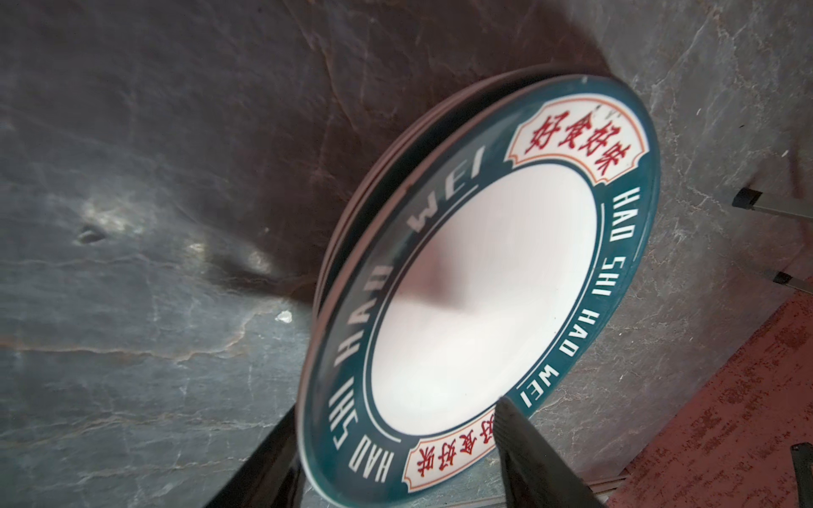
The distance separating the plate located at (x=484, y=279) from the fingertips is 6.3 centimeters.
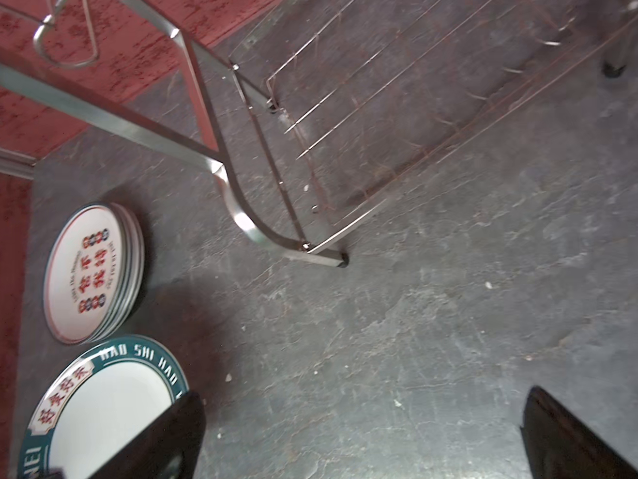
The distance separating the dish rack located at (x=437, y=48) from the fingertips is 37.4 centimeters.
